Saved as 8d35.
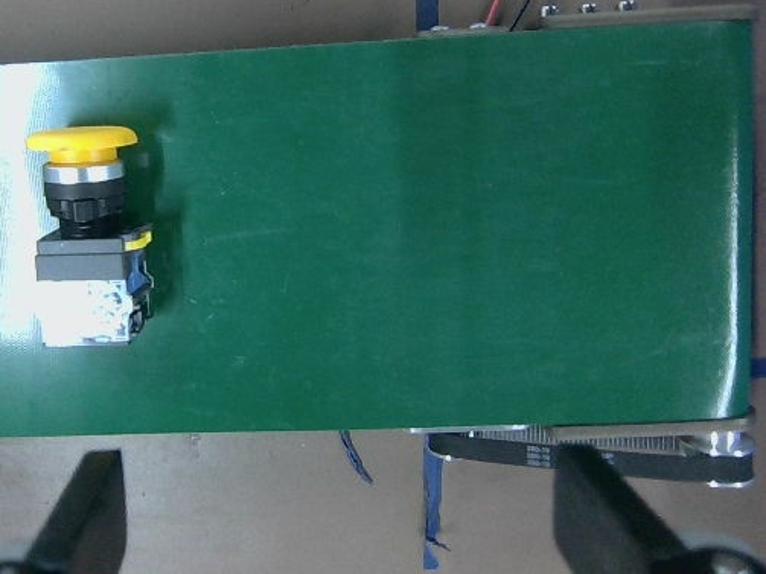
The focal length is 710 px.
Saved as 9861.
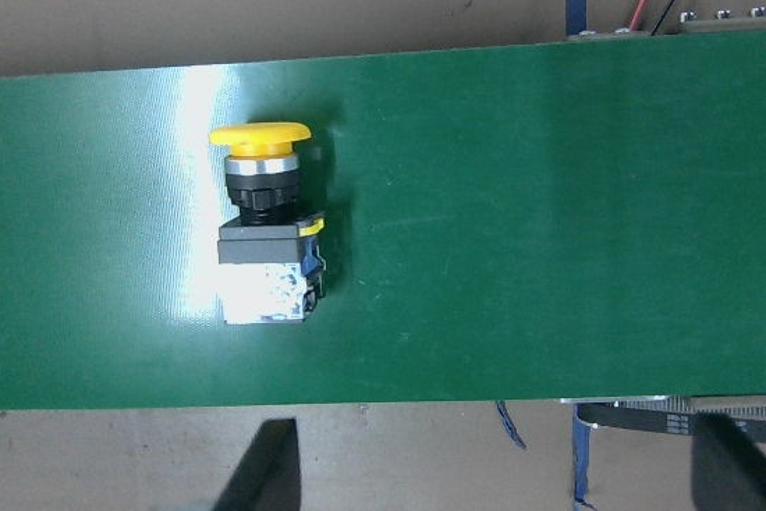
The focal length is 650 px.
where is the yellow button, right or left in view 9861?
Left
